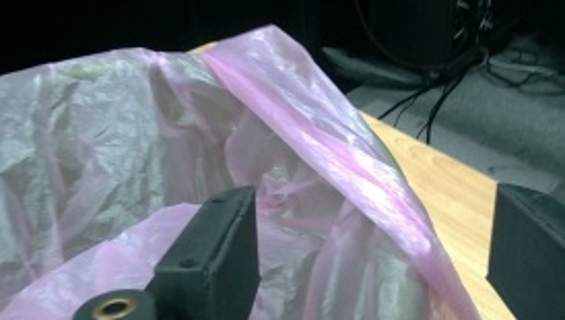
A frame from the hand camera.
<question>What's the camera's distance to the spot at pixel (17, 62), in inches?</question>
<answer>Roughly 48.4 in.</answer>
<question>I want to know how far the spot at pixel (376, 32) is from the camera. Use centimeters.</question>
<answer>Roughly 159.5 cm.</answer>
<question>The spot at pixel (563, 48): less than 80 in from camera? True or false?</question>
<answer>True.</answer>
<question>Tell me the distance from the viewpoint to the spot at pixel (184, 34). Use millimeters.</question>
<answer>Roughly 1465 mm.</answer>
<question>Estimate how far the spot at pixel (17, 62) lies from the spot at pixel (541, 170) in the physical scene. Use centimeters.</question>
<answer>Roughly 149.3 cm.</answer>
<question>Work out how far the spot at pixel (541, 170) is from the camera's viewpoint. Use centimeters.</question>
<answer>Roughly 130.3 cm.</answer>
